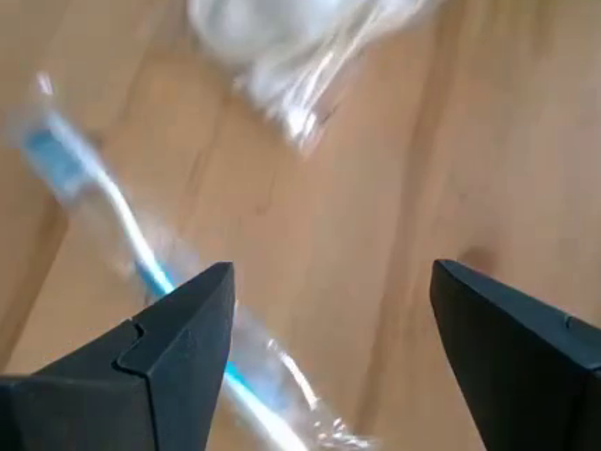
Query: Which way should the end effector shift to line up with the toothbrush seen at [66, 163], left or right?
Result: Left.
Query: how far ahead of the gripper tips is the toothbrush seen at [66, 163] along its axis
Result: 6.9 cm.
